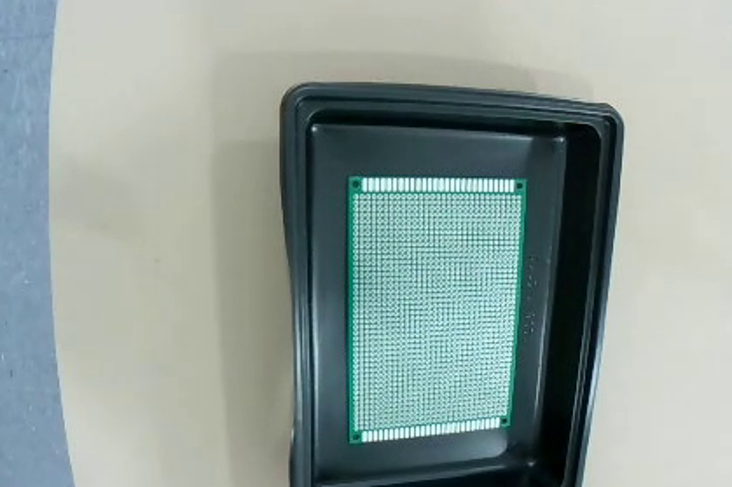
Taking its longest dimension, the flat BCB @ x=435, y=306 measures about 5 in.
